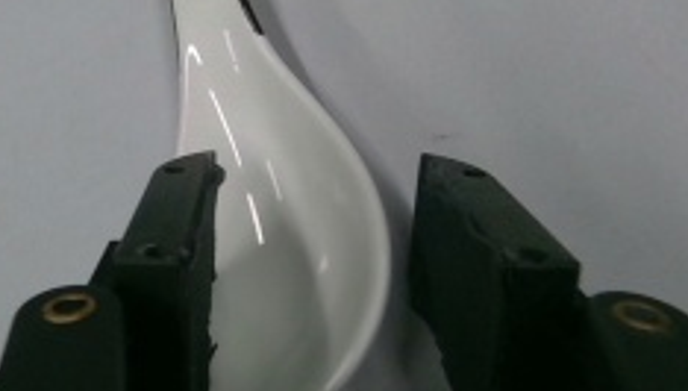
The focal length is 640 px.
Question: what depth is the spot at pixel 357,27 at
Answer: 0.131 meters

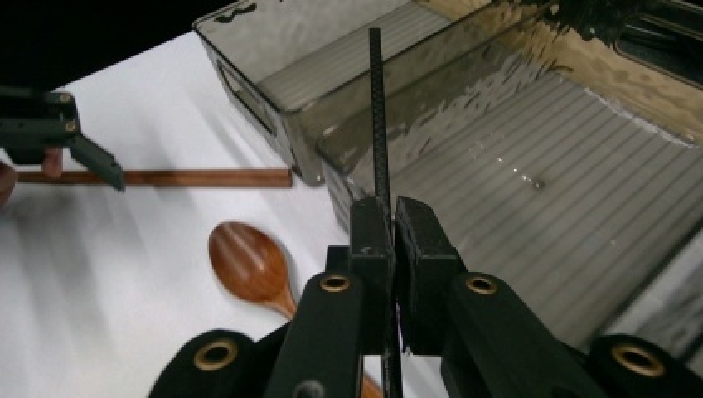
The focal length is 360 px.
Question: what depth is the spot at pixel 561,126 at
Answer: 0.283 meters

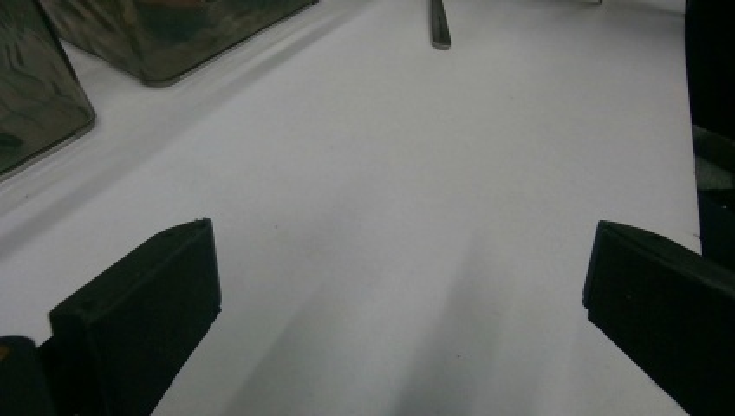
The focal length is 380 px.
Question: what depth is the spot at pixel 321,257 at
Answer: 0.141 meters

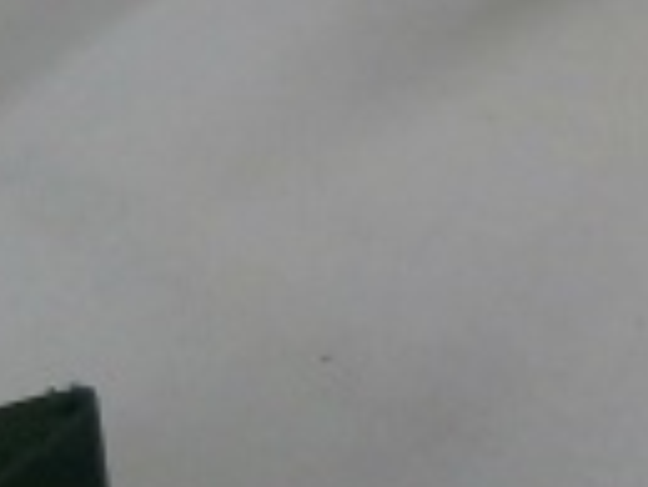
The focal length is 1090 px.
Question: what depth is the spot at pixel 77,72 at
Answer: 0.180 meters

